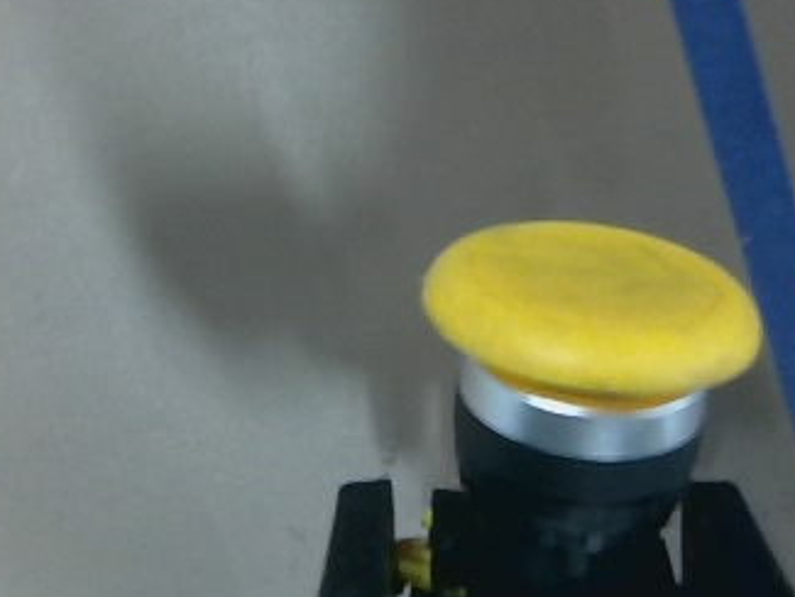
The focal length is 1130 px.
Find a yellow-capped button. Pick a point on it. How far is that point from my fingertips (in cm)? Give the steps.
Where the fingertips would meet: pixel (535, 550), depth: about 16.0 cm
Yellow-capped button: pixel (605, 316), depth: about 13.0 cm
Forward = object depth - fingertip depth = 13.0 - 16.0 = -3.0 cm
Right of the fingertips: about 0.6 cm
Down from the fingertips: about -3.8 cm
Distance = sqrt(forward^2 + right^2 + down^2) = sqrt((-3.0)^2 + 0.6^2 + (-3.8)^2) = 4.9 cm
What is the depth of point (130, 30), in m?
0.170
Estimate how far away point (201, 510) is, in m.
0.187
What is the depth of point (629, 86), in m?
0.171
